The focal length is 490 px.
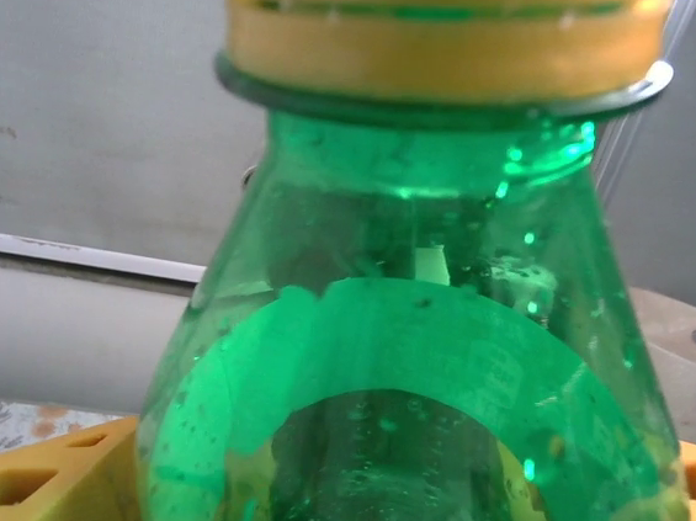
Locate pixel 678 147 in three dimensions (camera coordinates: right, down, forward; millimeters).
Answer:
(489, -168, 722)

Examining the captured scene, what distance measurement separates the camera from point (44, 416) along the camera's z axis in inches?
26.43

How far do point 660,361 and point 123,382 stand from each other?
2.690 feet

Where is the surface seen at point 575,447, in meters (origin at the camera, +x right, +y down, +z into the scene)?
(0.034, 0.028, 0.072)

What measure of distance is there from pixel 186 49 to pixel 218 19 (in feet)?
0.189

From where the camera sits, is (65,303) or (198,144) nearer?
(198,144)

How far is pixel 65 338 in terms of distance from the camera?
79.1 cm

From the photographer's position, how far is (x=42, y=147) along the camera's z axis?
2.142 ft

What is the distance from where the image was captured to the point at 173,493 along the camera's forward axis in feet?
0.237

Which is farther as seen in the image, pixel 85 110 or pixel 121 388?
pixel 121 388

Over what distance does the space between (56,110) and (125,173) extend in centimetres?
11.6

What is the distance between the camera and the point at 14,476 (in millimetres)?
71

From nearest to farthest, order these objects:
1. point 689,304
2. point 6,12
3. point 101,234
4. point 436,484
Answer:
1. point 436,484
2. point 6,12
3. point 101,234
4. point 689,304

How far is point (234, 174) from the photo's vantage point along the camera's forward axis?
27.24 inches

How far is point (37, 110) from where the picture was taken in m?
0.634

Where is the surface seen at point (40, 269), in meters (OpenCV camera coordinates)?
(-0.481, 0.013, 0.740)

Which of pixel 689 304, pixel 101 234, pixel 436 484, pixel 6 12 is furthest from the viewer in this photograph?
pixel 689 304

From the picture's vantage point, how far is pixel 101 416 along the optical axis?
27.43 inches

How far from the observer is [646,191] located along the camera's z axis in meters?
0.748

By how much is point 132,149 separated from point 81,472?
26.67 inches

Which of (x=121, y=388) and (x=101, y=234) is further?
(x=121, y=388)

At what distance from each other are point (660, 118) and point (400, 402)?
800 mm

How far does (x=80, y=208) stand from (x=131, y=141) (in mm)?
130
